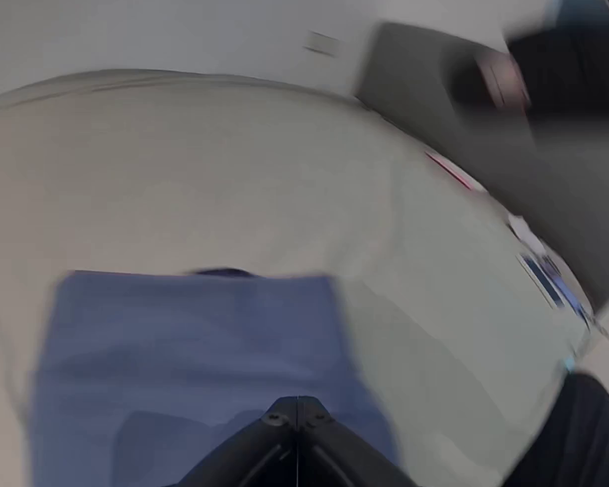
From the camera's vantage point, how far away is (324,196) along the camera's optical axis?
0.446 meters

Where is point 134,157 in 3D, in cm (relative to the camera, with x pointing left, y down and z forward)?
(27.1, -14.6, 39.3)

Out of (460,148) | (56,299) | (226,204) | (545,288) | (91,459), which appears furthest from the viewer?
(460,148)

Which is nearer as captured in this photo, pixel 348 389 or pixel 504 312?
pixel 348 389

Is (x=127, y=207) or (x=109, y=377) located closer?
(x=109, y=377)

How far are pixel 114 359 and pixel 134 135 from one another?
0.456 m

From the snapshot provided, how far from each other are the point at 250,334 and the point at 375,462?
0.169 metres

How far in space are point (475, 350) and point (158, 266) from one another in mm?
367

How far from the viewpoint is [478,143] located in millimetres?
879

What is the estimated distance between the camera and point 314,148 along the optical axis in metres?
0.607

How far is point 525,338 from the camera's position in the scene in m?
0.334

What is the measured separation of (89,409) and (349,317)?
23.9 cm

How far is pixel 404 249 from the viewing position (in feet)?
1.312

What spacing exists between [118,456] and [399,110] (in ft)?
4.660

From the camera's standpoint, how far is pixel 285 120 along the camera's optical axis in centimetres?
73.5

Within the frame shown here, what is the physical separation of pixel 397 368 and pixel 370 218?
251 mm

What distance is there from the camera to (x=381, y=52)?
47.79 inches

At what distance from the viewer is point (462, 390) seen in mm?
237

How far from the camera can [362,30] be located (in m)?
1.231

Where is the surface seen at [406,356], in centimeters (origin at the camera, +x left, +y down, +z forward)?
(-10.2, 11.0, 25.3)

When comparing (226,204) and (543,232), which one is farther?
(543,232)

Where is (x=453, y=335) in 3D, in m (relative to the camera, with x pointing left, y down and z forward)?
(-0.180, 0.105, 0.296)

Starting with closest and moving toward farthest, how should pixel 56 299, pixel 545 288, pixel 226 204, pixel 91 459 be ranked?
pixel 91 459 → pixel 56 299 → pixel 226 204 → pixel 545 288
